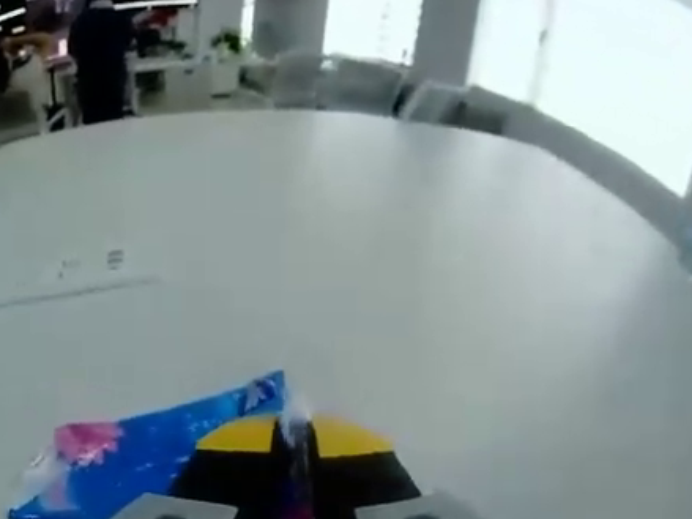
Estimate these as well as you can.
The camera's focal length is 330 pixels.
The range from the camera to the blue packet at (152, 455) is 94mm.
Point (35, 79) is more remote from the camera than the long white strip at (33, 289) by 881mm.
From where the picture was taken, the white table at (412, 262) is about 299mm away.
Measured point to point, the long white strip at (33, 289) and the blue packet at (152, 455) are 192mm apart.
